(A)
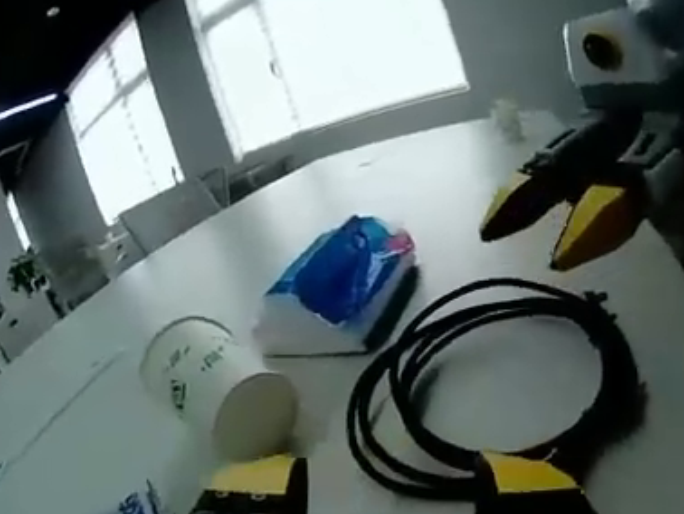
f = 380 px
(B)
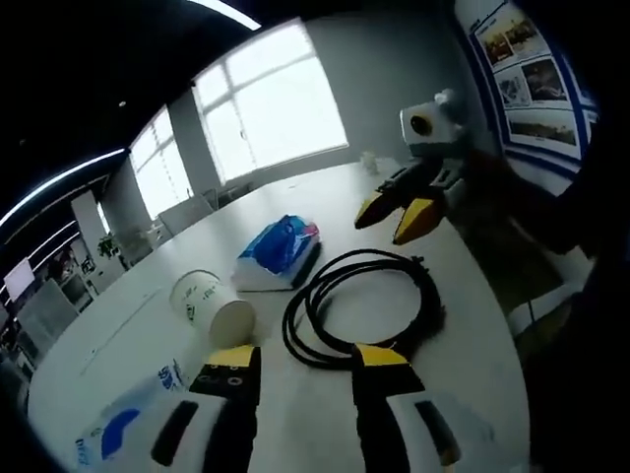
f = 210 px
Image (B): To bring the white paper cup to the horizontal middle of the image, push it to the right.
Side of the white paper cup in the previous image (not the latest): left.
